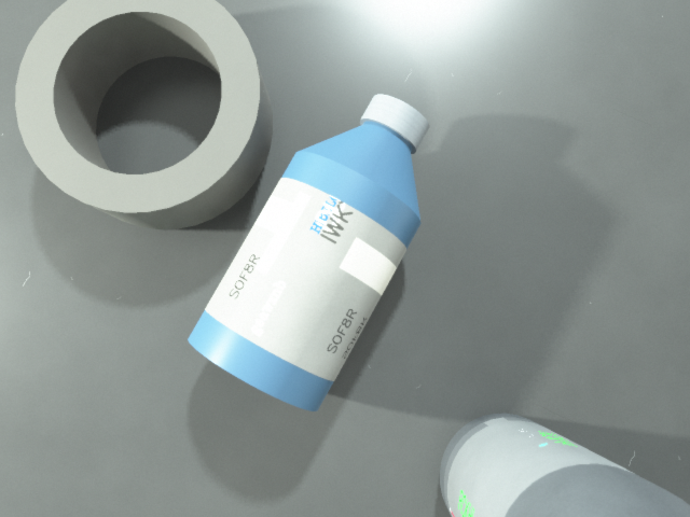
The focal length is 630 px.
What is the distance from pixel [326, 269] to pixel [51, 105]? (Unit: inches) 5.8
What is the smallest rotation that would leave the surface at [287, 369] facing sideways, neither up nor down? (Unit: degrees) 65
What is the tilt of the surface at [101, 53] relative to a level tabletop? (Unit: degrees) 90
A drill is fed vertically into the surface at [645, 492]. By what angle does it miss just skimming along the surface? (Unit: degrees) 25
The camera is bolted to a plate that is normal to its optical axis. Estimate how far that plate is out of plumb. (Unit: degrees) 84
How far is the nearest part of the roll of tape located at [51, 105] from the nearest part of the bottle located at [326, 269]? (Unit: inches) 0.7
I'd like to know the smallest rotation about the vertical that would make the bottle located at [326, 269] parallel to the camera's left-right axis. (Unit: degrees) 61
